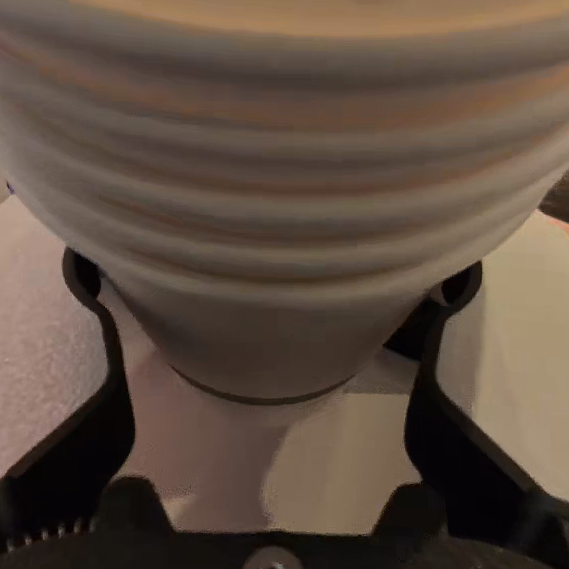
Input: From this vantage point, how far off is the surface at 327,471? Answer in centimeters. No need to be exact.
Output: 35 cm
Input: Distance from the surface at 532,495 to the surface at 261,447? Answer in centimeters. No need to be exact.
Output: 30 cm
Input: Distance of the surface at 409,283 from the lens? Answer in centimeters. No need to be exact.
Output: 8 cm
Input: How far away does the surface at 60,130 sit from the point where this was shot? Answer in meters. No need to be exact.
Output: 0.05 m
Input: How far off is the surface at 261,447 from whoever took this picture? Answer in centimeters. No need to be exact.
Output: 35 cm
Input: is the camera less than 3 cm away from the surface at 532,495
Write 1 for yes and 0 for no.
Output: 0
